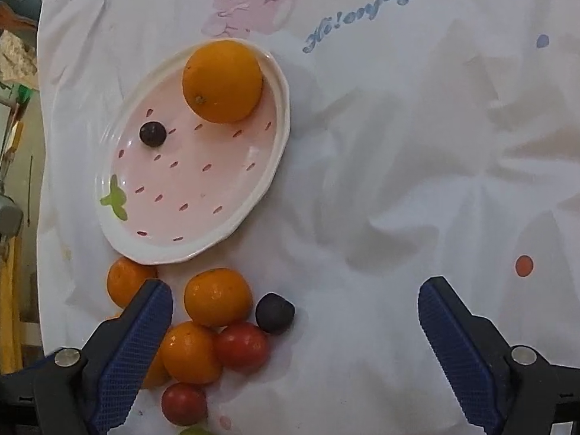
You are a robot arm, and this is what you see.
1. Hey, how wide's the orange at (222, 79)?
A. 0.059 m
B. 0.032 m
A
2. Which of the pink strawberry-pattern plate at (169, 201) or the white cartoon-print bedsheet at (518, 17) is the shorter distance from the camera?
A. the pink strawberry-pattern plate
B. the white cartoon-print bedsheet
B
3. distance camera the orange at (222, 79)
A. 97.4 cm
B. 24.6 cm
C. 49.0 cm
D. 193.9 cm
B
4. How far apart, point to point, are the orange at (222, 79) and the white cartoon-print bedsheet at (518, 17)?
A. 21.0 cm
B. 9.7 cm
A
